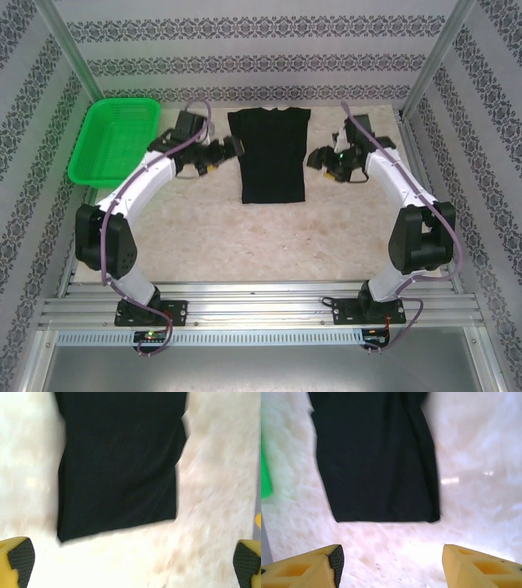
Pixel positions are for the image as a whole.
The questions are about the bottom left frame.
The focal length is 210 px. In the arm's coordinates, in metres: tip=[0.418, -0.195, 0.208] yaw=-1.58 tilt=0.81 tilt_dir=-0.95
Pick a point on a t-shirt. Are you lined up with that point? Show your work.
T-shirt: at (119, 438)
Going straight down, the gripper lands at: (25, 500)
Gap right in the image ≈ 0.117 m
Gap up in the image ≈ 0.078 m
Image right, in the arm's axes = (cos(yaw), sin(yaw)) = (cos(-1.58), sin(-1.58)) = (-0.009, -1.000)
Image up, in the arm's axes = (-sin(yaw), cos(yaw)) = (1.000, -0.009)
Move = gap right × image right + gap up × image up = 0.117 × (-0.009, -1.000) + 0.078 × (1.000, -0.009) = (0.077, -0.118) m
Target = tip + move = (0.418, -0.195) + (0.077, -0.118) = (0.495, -0.313) m
Distance to move = √(0.077² + (-0.118)²) = 0.141 m
Lined up (within 0.02 m)? 0.141 ≥ 0.02, so no
